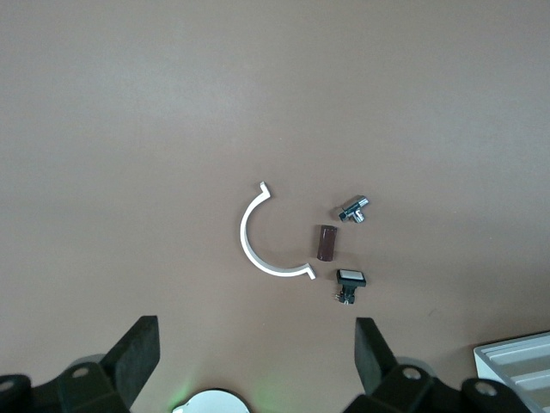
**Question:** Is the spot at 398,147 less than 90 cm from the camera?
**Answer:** Yes.

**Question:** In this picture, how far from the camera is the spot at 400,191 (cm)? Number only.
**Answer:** 60.1

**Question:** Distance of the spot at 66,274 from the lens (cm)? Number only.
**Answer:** 65.3

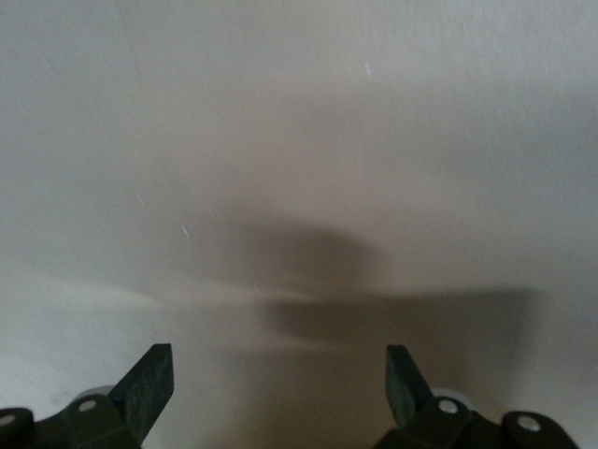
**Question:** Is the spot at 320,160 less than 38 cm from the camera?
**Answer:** Yes.

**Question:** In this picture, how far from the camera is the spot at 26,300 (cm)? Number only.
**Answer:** 20.6

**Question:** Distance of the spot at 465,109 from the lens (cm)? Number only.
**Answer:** 14.2

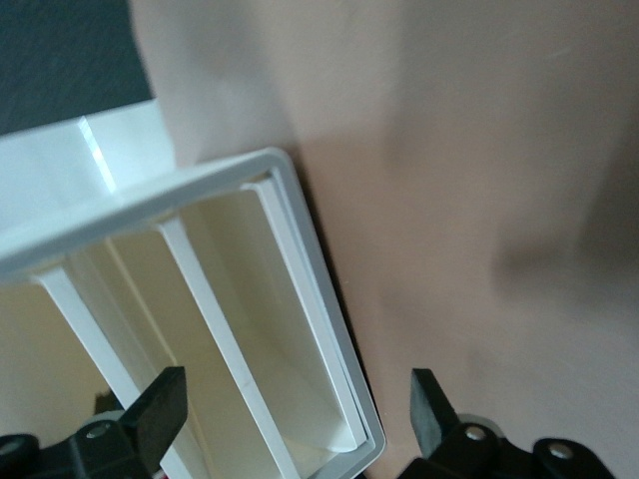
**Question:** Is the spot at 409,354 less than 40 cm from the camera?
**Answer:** Yes.

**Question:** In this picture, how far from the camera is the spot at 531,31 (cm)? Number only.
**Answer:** 11.0

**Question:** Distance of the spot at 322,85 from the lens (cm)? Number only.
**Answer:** 20.7

